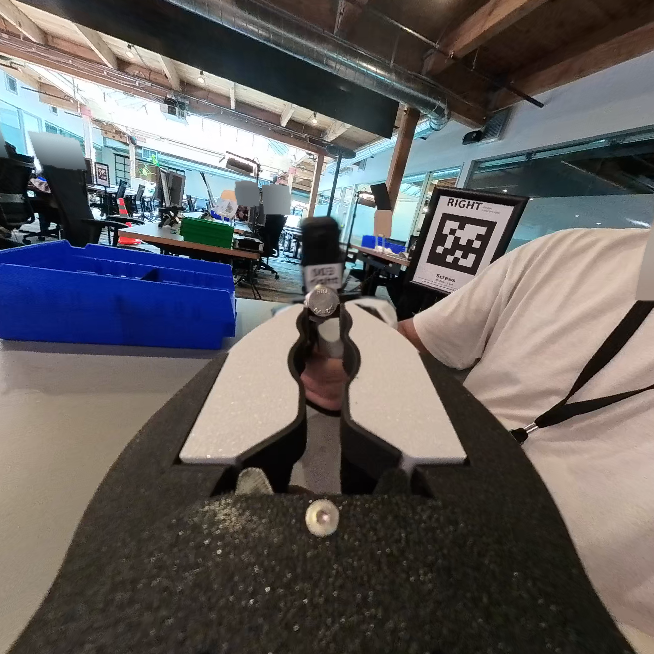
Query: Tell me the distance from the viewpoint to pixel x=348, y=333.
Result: The distance between the lens and pixel x=348, y=333 is 0.10 meters.
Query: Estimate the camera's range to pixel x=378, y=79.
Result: The depth at pixel x=378, y=79 is 3.21 meters.
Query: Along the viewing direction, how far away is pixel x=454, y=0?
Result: Pixel x=454, y=0 has a depth from the camera of 2.77 meters.
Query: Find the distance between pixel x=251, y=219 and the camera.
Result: Seen from the camera, pixel x=251, y=219 lies at a depth of 3.32 meters.
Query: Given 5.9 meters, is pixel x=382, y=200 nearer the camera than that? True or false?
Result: True.
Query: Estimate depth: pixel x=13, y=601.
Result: The camera is separated from pixel x=13, y=601 by 0.14 meters.
